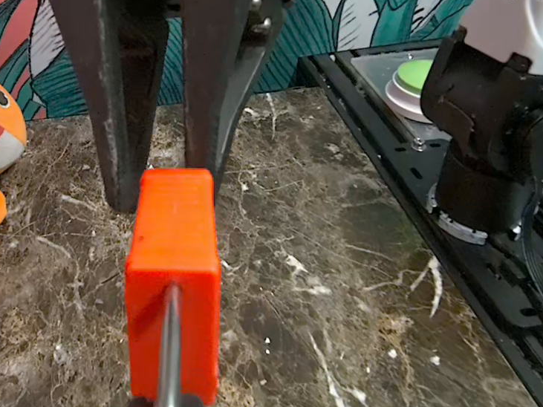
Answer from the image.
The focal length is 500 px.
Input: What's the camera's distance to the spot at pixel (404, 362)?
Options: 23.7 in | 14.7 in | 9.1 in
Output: 14.7 in
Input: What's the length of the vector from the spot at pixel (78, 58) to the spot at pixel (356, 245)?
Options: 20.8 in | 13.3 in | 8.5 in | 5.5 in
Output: 13.3 in
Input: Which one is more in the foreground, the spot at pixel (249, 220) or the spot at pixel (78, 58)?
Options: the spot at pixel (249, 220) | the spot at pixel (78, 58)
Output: the spot at pixel (78, 58)
